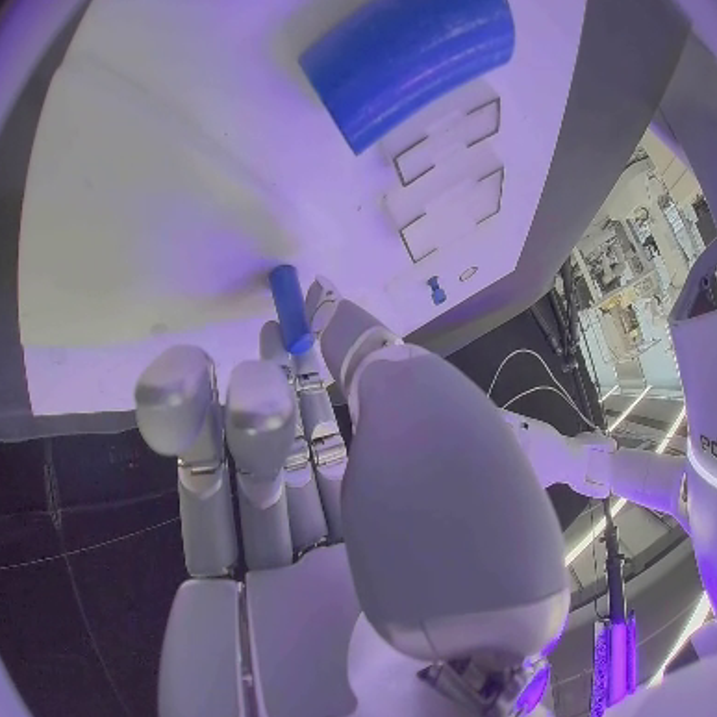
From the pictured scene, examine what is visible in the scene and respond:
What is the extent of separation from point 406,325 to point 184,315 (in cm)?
25.3

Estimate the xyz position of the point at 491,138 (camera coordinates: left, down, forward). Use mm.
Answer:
(-67, -94, 102)

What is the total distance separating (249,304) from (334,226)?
0.068 meters

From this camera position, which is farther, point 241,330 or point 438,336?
point 438,336

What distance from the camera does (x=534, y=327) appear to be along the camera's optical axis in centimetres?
65.6

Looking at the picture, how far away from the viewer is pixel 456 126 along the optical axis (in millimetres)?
96

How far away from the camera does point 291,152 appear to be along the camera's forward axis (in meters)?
0.091

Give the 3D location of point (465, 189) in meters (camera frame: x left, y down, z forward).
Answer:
(-0.059, -0.077, 0.123)

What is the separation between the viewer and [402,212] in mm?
128

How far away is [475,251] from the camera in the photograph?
0.220 m

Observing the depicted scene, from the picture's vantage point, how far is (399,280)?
0.215m

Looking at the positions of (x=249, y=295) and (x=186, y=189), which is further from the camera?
(x=249, y=295)

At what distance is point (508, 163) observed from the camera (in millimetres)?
131

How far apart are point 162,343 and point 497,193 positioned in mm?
220

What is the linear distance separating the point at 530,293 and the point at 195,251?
24.25 inches

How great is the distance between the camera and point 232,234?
109mm

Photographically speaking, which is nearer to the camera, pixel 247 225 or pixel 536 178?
pixel 247 225

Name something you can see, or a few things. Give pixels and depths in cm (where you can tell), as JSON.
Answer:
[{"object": "peg", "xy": [288, 306], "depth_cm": 12.8}, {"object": "board", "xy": [162, 171]}]
